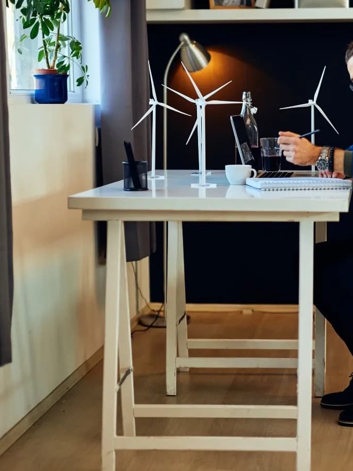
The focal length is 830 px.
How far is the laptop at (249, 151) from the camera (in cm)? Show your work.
Edges: (231, 116), (288, 176)
Real span ≈ 27.3 cm
Span in pixels = √((288 − 231)² + (176 − 116)²) = 83 px
Distance = focal length × real span ÷ span in pixels = 830 × 27.3 ÷ 83 = 273.0 cm
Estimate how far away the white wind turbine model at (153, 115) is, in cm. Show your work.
Edges: (148, 62), (162, 179)
Real span ≈ 37.1 cm
Span in pixels = √((162 − 148)² + (179 − 62)²) = 118 px
Distance = focal length × real span ÷ span in pixels = 830 × 37.1 ÷ 118 = 261.0 cm
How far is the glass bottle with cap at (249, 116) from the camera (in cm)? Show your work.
Edges: (247, 91), (252, 148)
Real span ≈ 19.1 cm
Span in pixels = √((252 − 247)² + (148 − 91)²) = 57 px
Distance = focal length × real span ÷ span in pixels = 830 × 19.1 ÷ 57 = 278.1 cm
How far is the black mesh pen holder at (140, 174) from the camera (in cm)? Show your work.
Edges: (135, 161), (135, 190)
Real span ≈ 8.2 cm
Span in pixels = 190 − 161 = 29 px
Distance = focal length × real span ÷ span in pixels = 830 × 8.2 ÷ 29 = 234.7 cm
